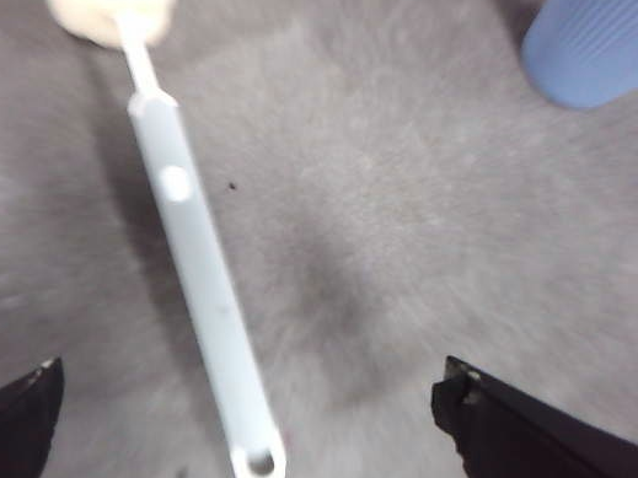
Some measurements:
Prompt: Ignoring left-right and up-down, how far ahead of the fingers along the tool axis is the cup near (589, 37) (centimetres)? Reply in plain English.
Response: Depth-wise, along the approach, the cup near (589, 37) lies in front of the fingers by 14.8 cm.

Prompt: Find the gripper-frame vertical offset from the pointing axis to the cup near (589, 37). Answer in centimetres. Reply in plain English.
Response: The up/down offset of the cup near (589, 37) from the tool axis, in the gripper's frame, is 7.9 cm up.

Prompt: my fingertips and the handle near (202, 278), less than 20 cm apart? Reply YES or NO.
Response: YES

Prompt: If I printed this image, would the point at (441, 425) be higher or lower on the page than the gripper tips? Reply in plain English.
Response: In the image, the point at (441, 425) appears lower than the gripper tips.

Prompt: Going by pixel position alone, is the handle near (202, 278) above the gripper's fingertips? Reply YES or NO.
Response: YES.

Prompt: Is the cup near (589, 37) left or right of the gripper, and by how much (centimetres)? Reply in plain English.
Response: Measured sideways from the fingers, the position of the cup near (589, 37) is 14.6 cm right.

